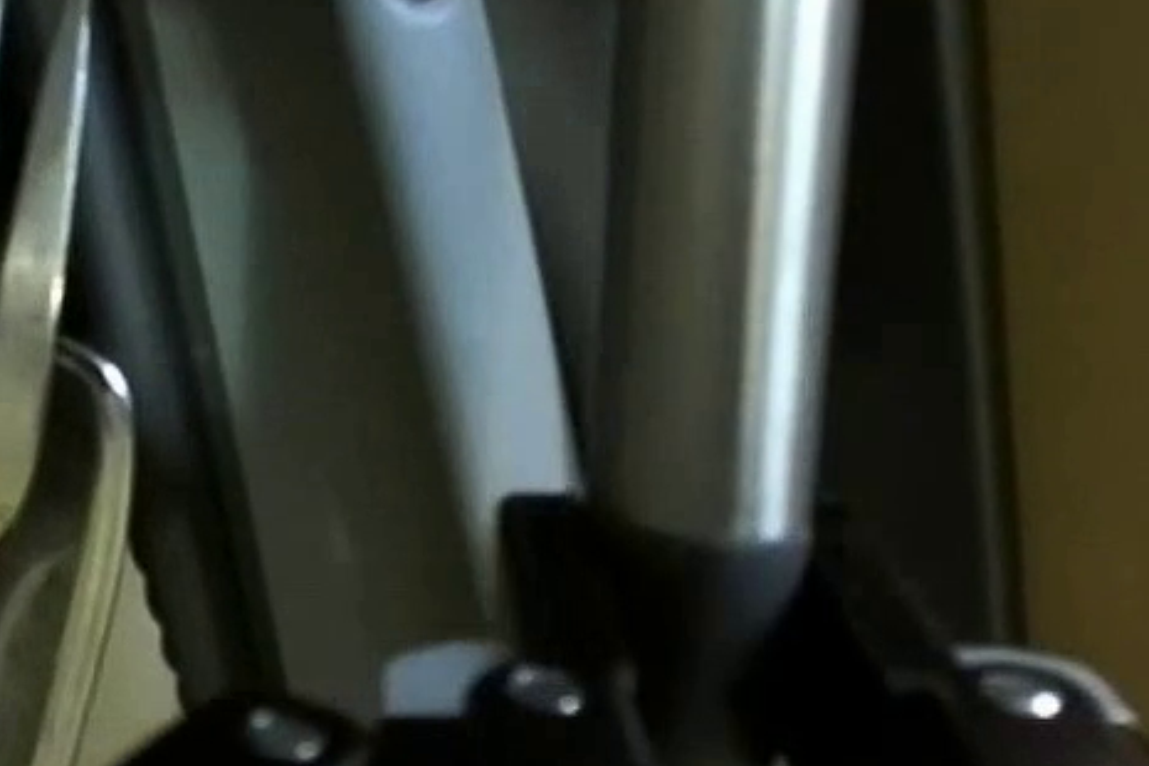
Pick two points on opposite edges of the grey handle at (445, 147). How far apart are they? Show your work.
Physical size ~ 1.7 cm
Edge pixels: (378, 163), (513, 132)
Size in pixels = sqrt((513 - 378)**2 + (163 - 132)**2) = 139 px
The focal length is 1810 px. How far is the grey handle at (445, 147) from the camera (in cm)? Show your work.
Depth = focal length * physical size / size in pixels = 1810 * 1.7 / 139 = 22.1 cm
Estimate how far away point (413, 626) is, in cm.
29.0
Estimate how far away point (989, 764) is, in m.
0.119
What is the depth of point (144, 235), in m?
0.239
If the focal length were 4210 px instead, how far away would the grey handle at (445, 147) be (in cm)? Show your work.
Depth = focal length * physical size / size in pixels = 4210 * 1.7 / 139 = 51.5 cm
